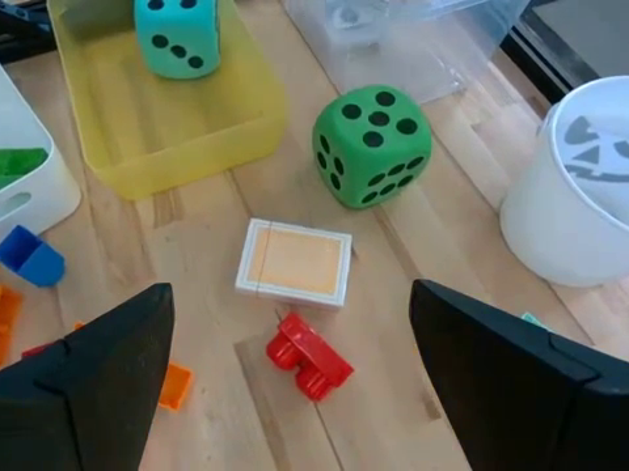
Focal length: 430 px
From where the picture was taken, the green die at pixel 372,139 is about 34.4 centimeters away.
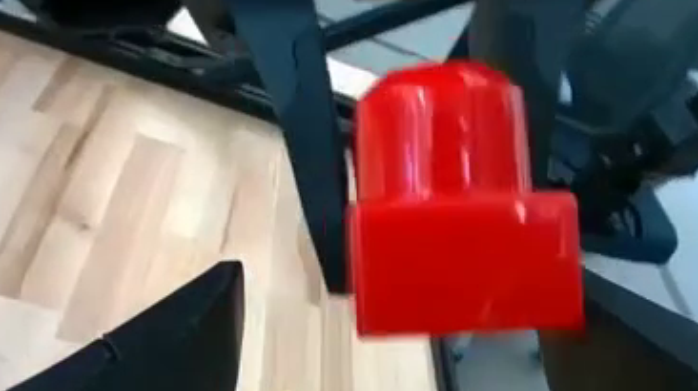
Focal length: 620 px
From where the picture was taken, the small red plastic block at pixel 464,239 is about 8.3 centimeters away.
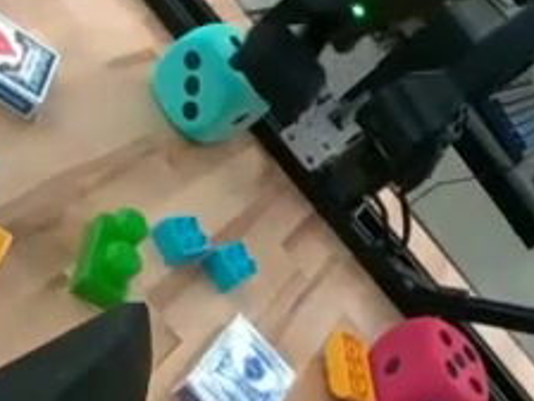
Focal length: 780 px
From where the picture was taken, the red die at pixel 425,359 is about 63.2 centimeters away.
